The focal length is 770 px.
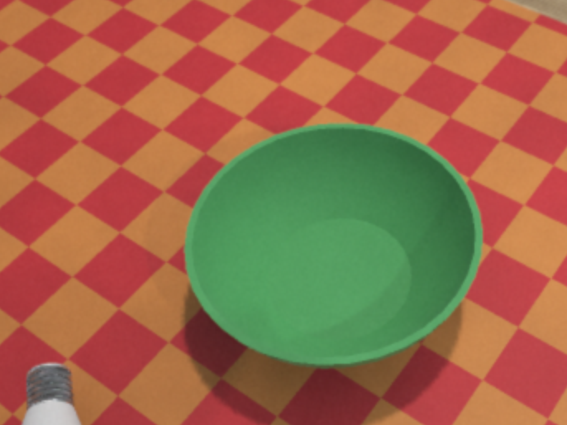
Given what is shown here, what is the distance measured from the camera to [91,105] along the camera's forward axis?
426 mm

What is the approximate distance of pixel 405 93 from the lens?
1.331 ft

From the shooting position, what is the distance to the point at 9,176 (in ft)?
1.316

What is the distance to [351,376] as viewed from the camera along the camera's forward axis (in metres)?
0.309

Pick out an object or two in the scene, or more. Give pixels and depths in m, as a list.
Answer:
- bowl [333, 245]: 0.346 m

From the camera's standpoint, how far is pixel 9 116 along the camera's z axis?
1.404 feet

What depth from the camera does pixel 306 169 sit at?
13.91 inches

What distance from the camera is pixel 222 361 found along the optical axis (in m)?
0.322

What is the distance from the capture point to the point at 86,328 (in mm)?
340

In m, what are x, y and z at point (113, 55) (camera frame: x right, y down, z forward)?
(-0.093, -0.087, 0.449)
